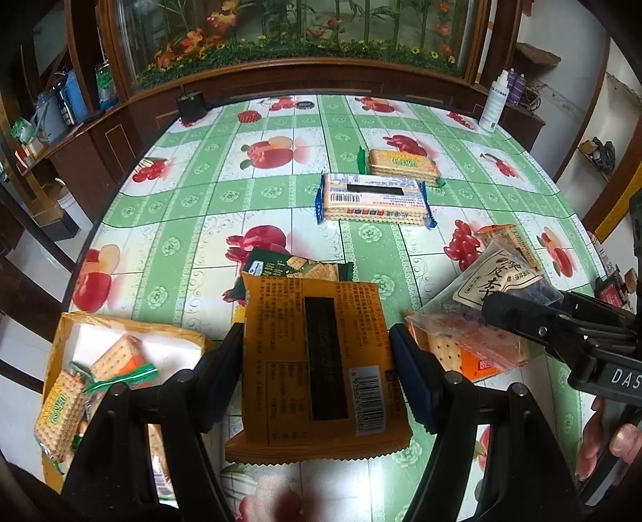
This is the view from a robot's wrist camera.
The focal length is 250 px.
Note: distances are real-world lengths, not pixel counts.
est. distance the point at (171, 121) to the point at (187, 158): 19.4 centimeters
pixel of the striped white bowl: Not in view
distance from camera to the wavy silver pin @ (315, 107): No wavy silver pin visible
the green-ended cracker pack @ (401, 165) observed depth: 26.5 centimeters
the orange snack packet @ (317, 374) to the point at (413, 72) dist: 130.1 centimeters
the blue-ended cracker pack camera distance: 22.7 centimeters
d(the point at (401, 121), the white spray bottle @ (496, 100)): 27.2 centimeters
